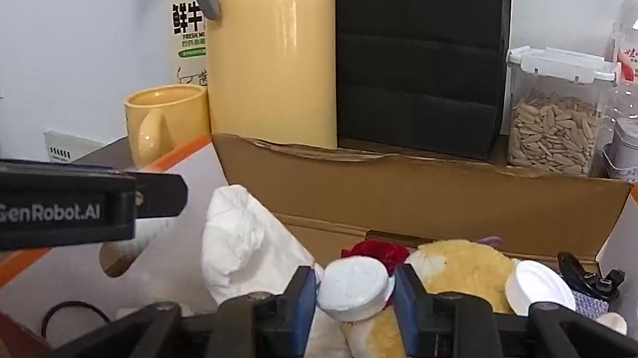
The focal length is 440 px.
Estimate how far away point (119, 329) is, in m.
0.077
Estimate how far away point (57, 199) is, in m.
0.096
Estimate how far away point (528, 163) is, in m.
0.457
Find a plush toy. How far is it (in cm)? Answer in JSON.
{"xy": [451, 264], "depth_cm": 18.3}
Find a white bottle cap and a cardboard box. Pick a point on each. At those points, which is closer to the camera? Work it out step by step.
White bottle cap: pixel (356, 289), depth ~ 14.4 cm
Cardboard box: pixel (332, 198), depth ~ 33.1 cm
Compare the depths: 14.4 < 33.1
Closer to the camera: white bottle cap
